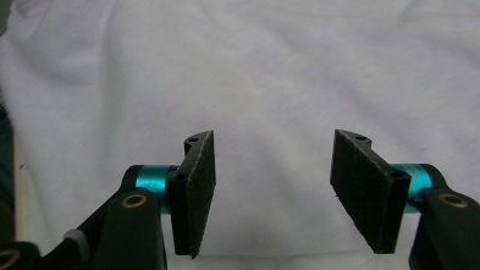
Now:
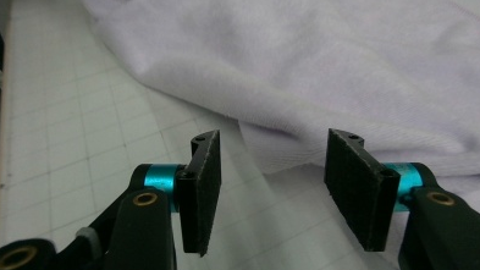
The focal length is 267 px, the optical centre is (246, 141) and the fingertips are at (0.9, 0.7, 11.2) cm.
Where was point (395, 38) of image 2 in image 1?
[363, 14]
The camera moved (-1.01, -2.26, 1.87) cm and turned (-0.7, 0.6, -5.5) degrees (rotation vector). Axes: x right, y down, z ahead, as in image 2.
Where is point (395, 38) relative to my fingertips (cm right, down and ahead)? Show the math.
Match in image 1: (363, 14)
Lens distortion: small
Corrected for the turn = (363, 14) rotated by (0.7, -0.6, 5.5) degrees = (372, 22)
Disparity in x = 372 - 395 = -23 px
Pixels from centre = 372 - 246 = 126 px
Depth = (focal length × move right - pixels from centre × move ahead) / disparity = (267 × (-1.01) - 126 × 1.87) / (-23) = (-269.67 - 235.62) / (-23) = -505.29 / (-23) = 22.0 cm
Right of the camera ≈ 12.4 cm
Down from the camera ≈ -8.6 cm
Offset = (right, down, depth) - fingertips = (12.4, -8.6, 22.0) - (0.9, 0.7, 11.2) = (11.5, -9.3, 10.8) cm
Between the fingers? no
